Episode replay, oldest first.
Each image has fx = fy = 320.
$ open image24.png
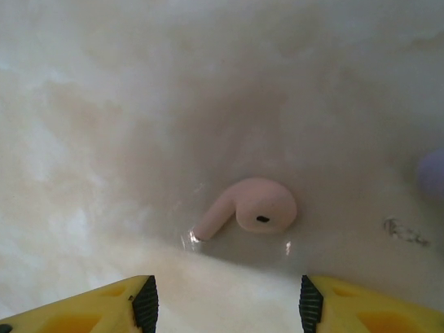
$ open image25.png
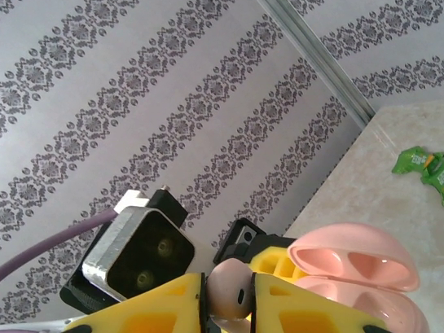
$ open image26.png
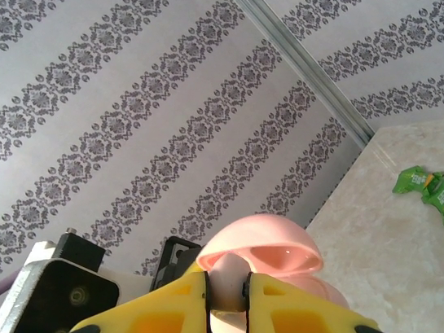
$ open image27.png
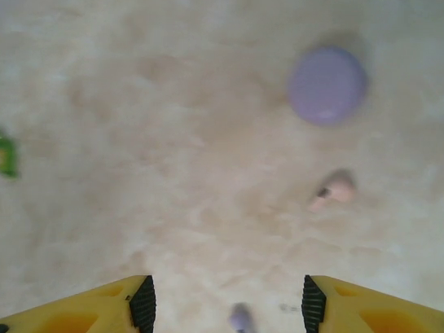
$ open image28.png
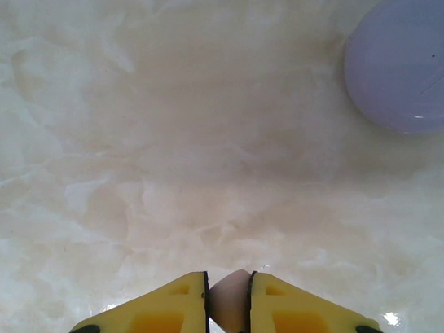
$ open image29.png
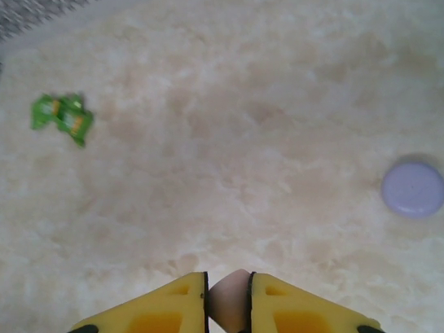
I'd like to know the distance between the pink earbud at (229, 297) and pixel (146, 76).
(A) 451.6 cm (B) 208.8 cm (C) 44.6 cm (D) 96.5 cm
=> C
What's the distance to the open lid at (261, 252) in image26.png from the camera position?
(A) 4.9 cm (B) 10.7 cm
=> B
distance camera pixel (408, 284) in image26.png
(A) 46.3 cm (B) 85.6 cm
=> A
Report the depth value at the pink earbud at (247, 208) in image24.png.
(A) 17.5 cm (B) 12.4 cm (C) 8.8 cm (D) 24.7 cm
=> C
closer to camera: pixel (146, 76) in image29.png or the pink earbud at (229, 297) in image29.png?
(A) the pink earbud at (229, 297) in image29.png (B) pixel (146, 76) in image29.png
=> A
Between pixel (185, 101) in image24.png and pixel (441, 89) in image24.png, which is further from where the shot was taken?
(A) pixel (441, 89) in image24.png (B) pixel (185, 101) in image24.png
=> B
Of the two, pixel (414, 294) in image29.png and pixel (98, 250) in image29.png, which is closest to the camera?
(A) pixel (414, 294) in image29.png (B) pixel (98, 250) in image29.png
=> A
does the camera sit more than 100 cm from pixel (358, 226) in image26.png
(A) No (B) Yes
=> A
